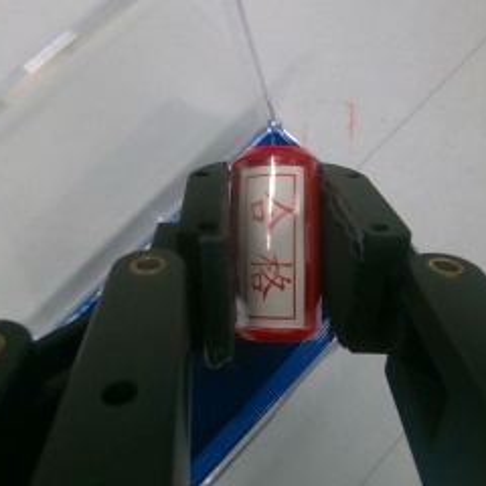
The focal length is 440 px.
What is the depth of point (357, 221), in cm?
8.5
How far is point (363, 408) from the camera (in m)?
0.186
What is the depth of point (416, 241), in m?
0.201
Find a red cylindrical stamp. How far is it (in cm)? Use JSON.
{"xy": [274, 173], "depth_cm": 10.0}
